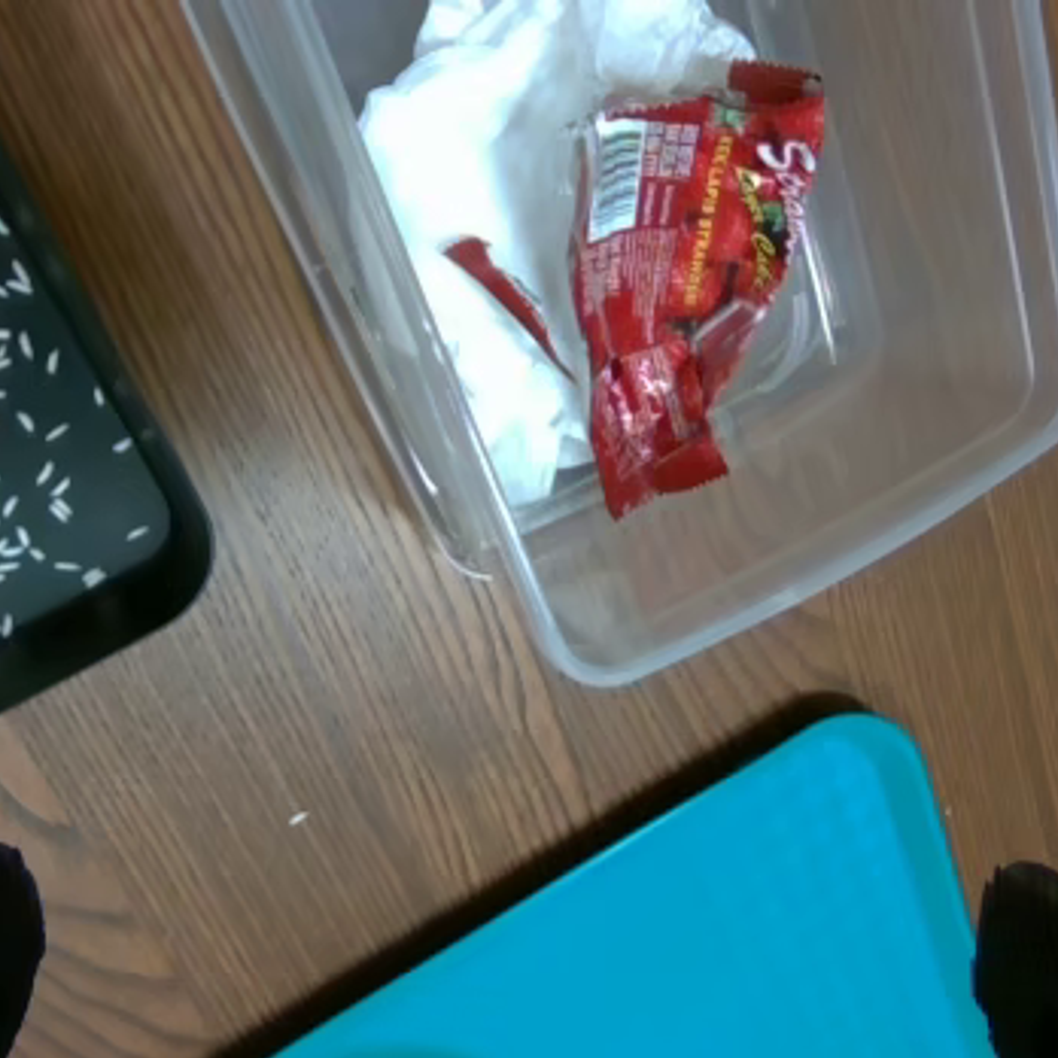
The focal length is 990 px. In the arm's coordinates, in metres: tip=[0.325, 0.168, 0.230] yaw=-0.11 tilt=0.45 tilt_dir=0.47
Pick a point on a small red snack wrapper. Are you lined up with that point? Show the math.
Small red snack wrapper: at (700, 168)
Going straight down, the gripper lands at: (229, 505)
Gap right in the picture ≈ 0.120 m
Gap up in the picture ≈ 0.099 m
Picture right, in the arm's axes = (cos(yaw), sin(yaw)) = (cos(-0.11), sin(-0.11)) = (0.994, -0.110)
Picture up, in the arm's axes = (-sin(yaw), cos(yaw)) = (0.110, 0.994)
Move = gap right × picture right + gap up × picture up = 0.120 × (0.994, -0.110) + 0.099 × (0.110, 0.994) = (0.130, 0.085) m
Goal = tip + move = (0.325, 0.168) + (0.130, 0.085) = (0.455, 0.253) m
Distance to move = √(0.130² + 0.085²) = 0.155 m
Lined up (within 0.02 m)? 0.155 ≥ 0.02, so no
